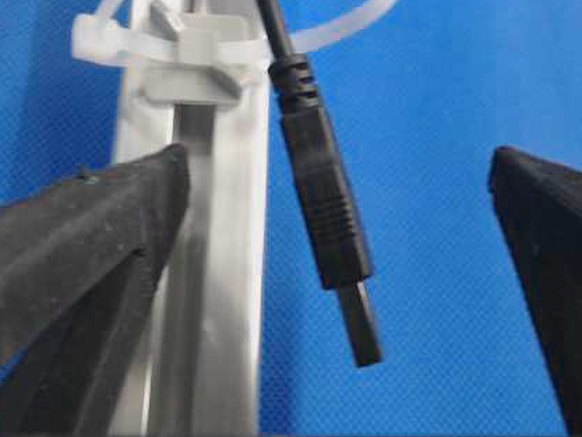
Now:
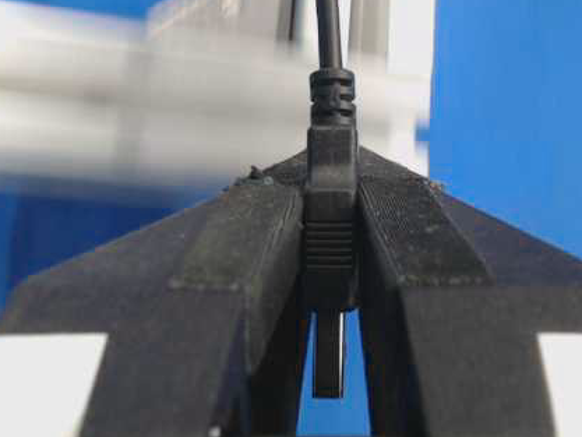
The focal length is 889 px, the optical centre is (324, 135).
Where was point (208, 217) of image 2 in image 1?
on the gripper
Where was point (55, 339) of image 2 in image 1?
out of view
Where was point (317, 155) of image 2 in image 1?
moved
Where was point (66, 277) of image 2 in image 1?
on the gripper
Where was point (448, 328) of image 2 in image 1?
on the gripper
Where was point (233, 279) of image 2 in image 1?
on the gripper
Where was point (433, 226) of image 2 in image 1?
on the gripper
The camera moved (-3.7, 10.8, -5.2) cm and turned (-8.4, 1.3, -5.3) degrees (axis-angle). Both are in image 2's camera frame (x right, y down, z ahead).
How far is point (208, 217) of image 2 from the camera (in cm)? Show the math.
In image 1: it moves with the camera, so can't triangulate
Depth by eye ≈ 10.5 cm
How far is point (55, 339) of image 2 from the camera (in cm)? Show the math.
In image 1: out of view, so can't triangulate
Depth by eye ≈ 6.8 cm
